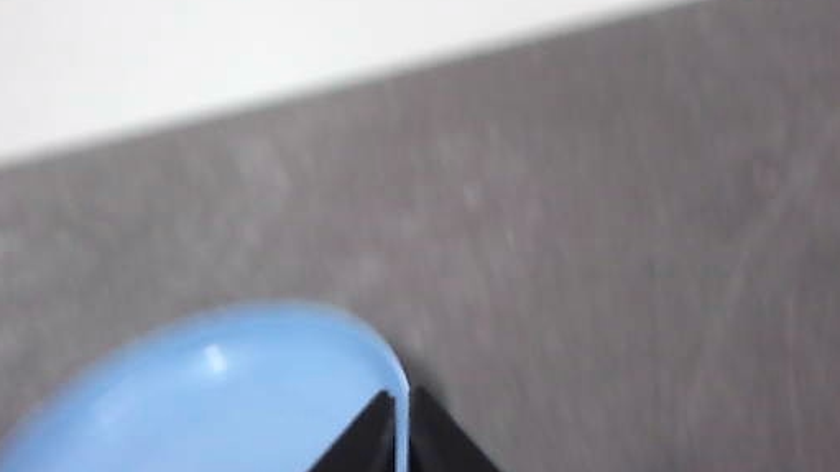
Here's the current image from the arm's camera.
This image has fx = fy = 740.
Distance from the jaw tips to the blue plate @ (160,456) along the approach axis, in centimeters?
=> around 18.5 centimeters
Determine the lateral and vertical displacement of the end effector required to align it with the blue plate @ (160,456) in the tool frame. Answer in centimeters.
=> left 11.2 centimeters; down 15.1 centimeters
